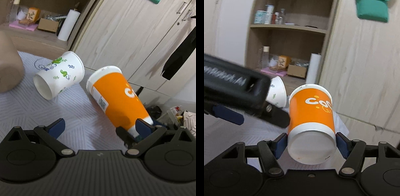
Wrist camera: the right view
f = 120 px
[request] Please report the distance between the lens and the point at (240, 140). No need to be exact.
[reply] 7 inches or so.
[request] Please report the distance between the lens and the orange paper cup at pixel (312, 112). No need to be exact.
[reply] 5 inches or so.
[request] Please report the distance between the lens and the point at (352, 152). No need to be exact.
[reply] 3 inches or so.
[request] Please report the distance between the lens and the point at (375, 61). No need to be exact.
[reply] 17 inches or so.
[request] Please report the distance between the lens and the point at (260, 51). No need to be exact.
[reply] 31 inches or so.
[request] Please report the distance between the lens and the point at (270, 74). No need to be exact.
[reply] 30 inches or so.
